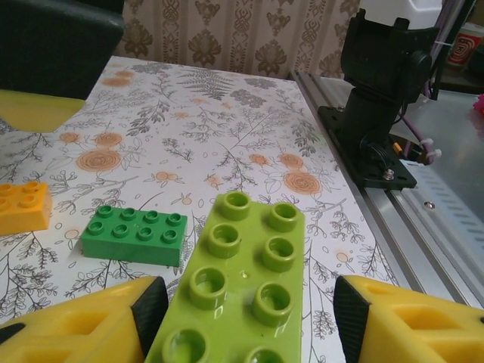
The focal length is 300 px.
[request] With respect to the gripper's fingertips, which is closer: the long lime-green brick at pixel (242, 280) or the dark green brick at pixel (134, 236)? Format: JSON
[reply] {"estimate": "long lime-green brick"}
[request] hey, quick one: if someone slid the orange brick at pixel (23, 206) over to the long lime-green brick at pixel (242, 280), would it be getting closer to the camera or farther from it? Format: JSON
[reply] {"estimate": "closer"}
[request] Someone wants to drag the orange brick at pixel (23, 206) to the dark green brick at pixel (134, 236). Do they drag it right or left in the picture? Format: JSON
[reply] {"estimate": "right"}
